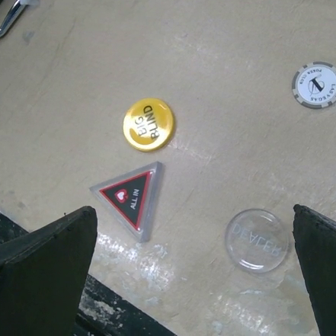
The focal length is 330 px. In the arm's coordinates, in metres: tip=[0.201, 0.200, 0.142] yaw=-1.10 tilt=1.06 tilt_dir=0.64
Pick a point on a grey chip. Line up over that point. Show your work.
Grey chip: at (317, 84)
Going straight down, the gripper lands at: (241, 224)
Gap right in the picture ≈ 0.067 m
Gap up in the picture ≈ 0.111 m
Picture right, in the arm's axes = (cos(yaw), sin(yaw)) = (cos(-1.10), sin(-1.10)) = (0.454, -0.891)
Picture up, in the arm's axes = (-sin(yaw), cos(yaw)) = (0.891, 0.454)
Move = gap right × picture right + gap up × picture up = 0.067 × (0.454, -0.891) + 0.111 × (0.891, 0.454) = (0.129, -0.009) m
New position = tip + move = (0.201, 0.200) + (0.129, -0.009) = (0.330, 0.191) m
Distance to move = √(0.129² + (-0.009)²) = 0.129 m
Lined up before the move (within 0.02 m)? 0.129 ≥ 0.02, so no
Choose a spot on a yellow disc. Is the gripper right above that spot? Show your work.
Yellow disc: at (148, 125)
Going straight down, the gripper lands at: (241, 224)
Gap right in the picture ≈ -0.082 m
Gap up in the picture ≈ 0.089 m
Picture right, in the arm's axes = (cos(yaw), sin(yaw)) = (cos(-1.10), sin(-1.10)) = (0.454, -0.891)
Picture up, in the arm's axes = (-sin(yaw), cos(yaw)) = (0.891, 0.454)
Move = gap right × picture right + gap up × picture up = -0.082 × (0.454, -0.891) + 0.089 × (0.891, 0.454) = (0.042, 0.113) m
New position = tip + move = (0.201, 0.200) + (0.042, 0.113) = (0.243, 0.313) m
Distance to move = √(0.042² + 0.113²) = 0.121 m
Lined up (within 0.02 m)? 0.121 ≥ 0.02, so no
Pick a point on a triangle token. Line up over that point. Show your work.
Triangle token: at (131, 197)
Going straight down, the gripper lands at: (241, 224)
Gap right in the picture ≈ -0.096 m
Gap up in the picture ≈ 0.024 m
Picture right, in the arm's axes = (cos(yaw), sin(yaw)) = (cos(-1.10), sin(-1.10)) = (0.454, -0.891)
Picture up, in the arm's axes = (-sin(yaw), cos(yaw)) = (0.891, 0.454)
Move = gap right × picture right + gap up × picture up = -0.096 × (0.454, -0.891) + 0.024 × (0.891, 0.454) = (-0.022, 0.096) m
New position = tip + move = (0.201, 0.200) + (-0.022, 0.096) = (0.179, 0.296) m
Distance to move = √((-0.022)² + 0.096²) = 0.098 m
Lined up before the move (within 0.02 m)? 0.098 ≥ 0.02, so no
